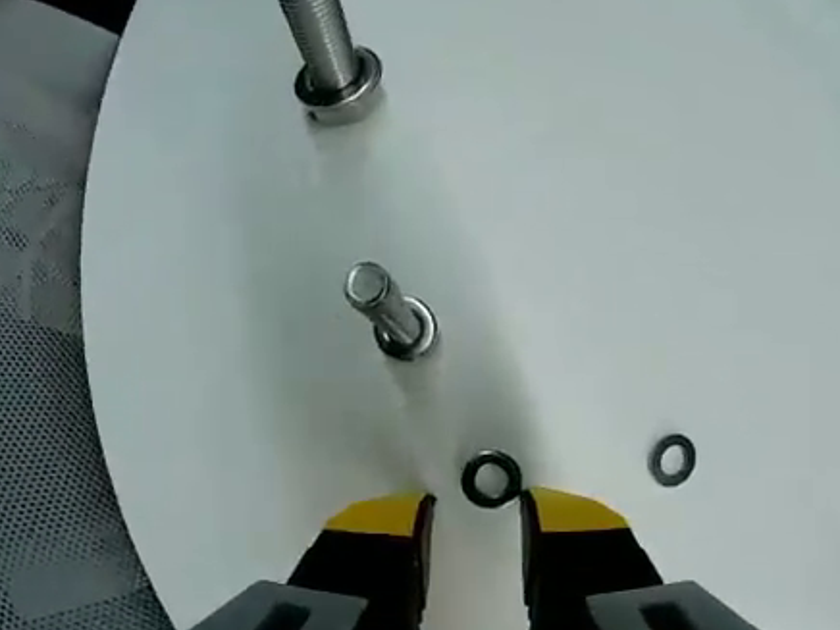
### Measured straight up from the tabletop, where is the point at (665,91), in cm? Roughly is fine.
0 cm.

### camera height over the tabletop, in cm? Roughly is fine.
14 cm.

